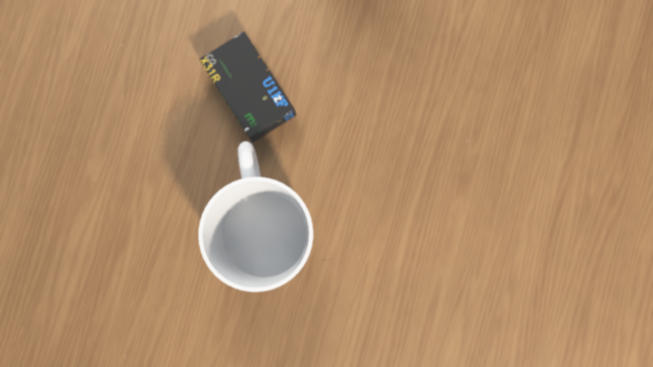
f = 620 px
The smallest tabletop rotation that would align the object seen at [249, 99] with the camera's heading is 34 deg.
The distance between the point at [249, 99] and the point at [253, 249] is 11.5 centimeters.
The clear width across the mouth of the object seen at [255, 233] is 7.2 centimeters.
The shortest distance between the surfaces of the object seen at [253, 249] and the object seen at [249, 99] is 1.0 centimeters.
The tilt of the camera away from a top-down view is 5 deg.
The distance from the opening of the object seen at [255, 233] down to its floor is 6.1 centimeters.
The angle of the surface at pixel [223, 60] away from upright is 90 deg.
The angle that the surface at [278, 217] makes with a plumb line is 90 deg.
